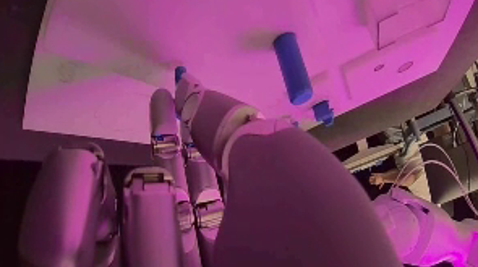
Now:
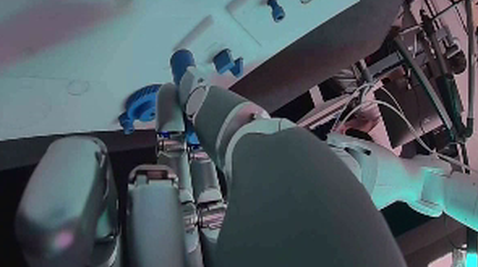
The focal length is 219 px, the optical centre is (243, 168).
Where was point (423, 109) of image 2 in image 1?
[472, 169]
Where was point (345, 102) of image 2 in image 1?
[389, 152]
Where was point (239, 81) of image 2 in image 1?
[318, 126]
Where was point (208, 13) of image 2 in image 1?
[325, 68]
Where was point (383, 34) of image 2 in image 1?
[442, 97]
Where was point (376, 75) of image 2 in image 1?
[423, 128]
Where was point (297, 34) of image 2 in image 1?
[379, 93]
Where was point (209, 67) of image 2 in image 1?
[308, 113]
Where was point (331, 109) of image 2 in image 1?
[375, 156]
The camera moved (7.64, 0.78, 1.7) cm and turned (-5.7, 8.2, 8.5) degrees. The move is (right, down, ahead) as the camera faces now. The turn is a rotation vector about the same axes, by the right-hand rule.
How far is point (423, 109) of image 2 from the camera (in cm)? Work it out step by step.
Match in image 1: (472, 169)
Lens distortion: too large to triangulate
Estimated depth: about 116.1 cm
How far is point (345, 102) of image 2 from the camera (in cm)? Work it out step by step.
Match in image 1: (389, 152)
Lens distortion: too large to triangulate
Estimated depth: about 149.9 cm
